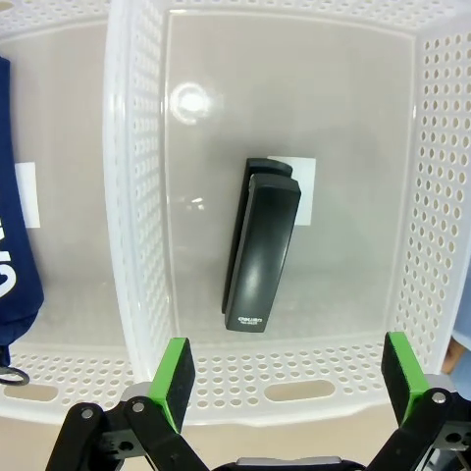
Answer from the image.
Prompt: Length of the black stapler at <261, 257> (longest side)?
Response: 12.0cm

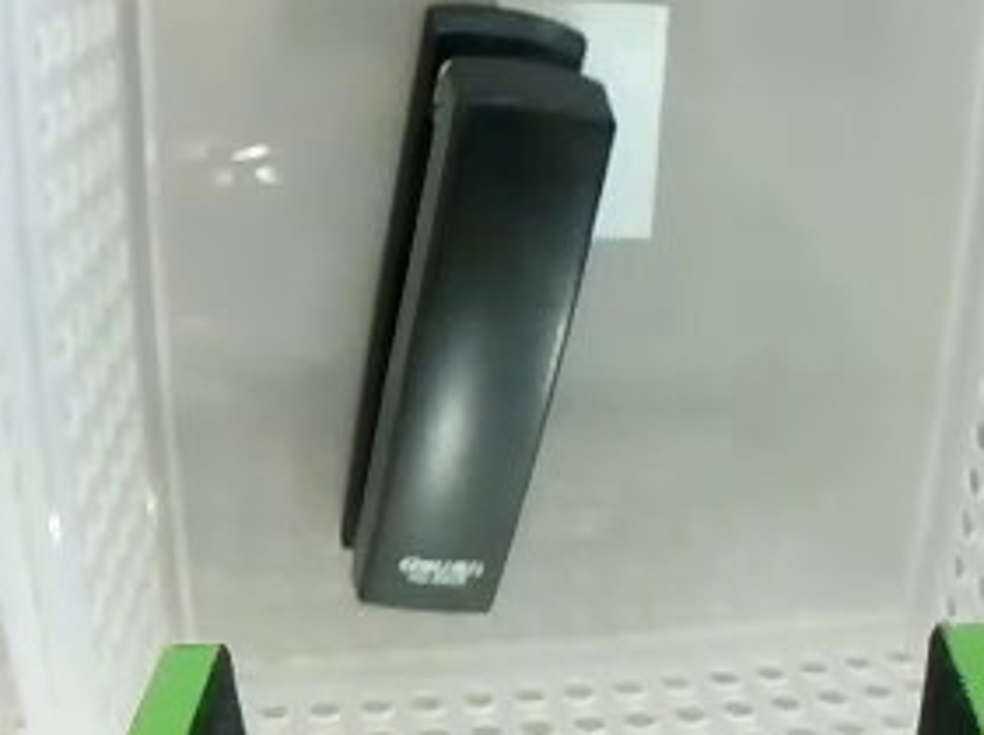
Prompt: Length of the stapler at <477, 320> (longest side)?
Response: 11.9cm

